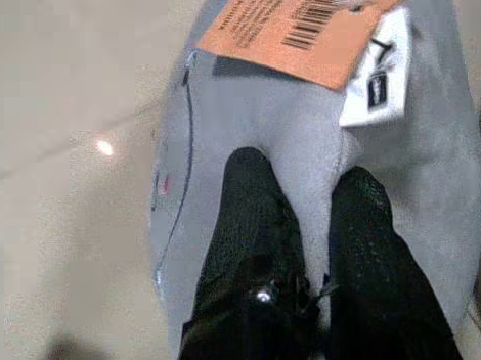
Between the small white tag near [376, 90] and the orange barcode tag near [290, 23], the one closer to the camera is the small white tag.
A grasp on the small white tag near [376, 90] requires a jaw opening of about 0.4 in.
